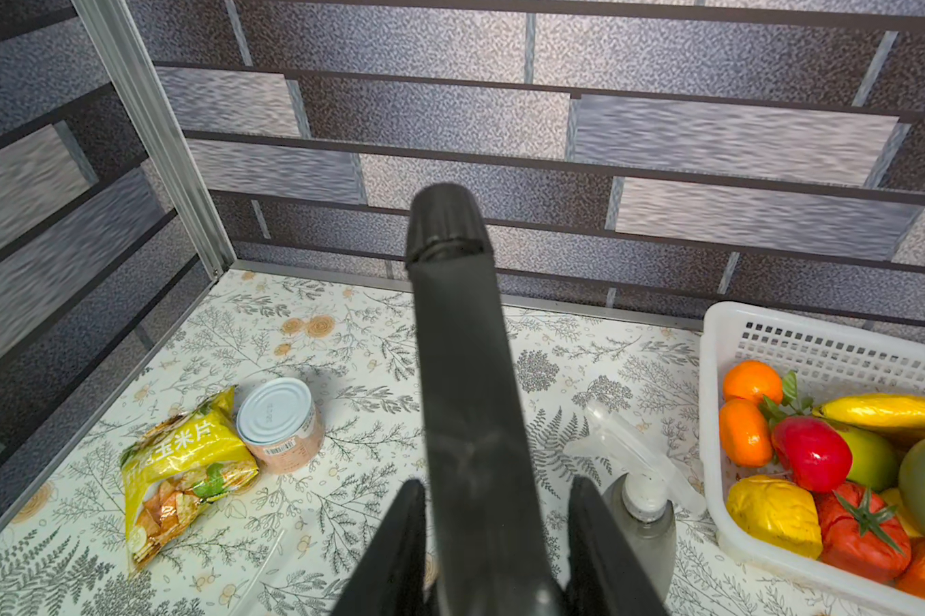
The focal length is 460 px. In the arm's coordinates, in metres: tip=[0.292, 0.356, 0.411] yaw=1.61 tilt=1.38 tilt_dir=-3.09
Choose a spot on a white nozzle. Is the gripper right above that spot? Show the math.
White nozzle: pixel (626, 455)
Spot straight below the gripper: (495, 505)
Gap right in the picture ≈ 0.086 m
Gap up in the picture ≈ 0.125 m
Picture right, in the arm's axes = (cos(yaw), sin(yaw)) = (cos(1.61), sin(1.61)) = (-0.039, 0.999)
Picture up, in the arm's axes = (-sin(yaw), cos(yaw)) = (-0.999, -0.039)
Move = gap right * picture right + gap up * picture up = 0.086 * (-0.039, 0.999) + 0.125 * (-0.999, -0.039) = (-0.128, 0.081) m
Target = tip + move = (0.292, 0.356) + (-0.128, 0.081) = (0.164, 0.437) m
Length of the move = sqrt((-0.128)^2 + 0.081^2) = 0.151 m
Lined up (within 0.02 m)? 0.151 >= 0.02, so no
